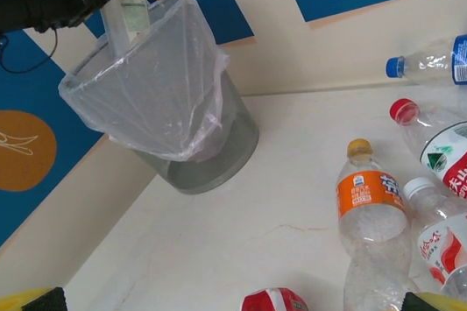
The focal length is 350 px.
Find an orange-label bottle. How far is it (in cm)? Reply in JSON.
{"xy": [371, 187], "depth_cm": 36.6}
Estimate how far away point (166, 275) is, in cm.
55.4
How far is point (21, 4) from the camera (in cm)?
38.3
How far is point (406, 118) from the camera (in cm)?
43.8
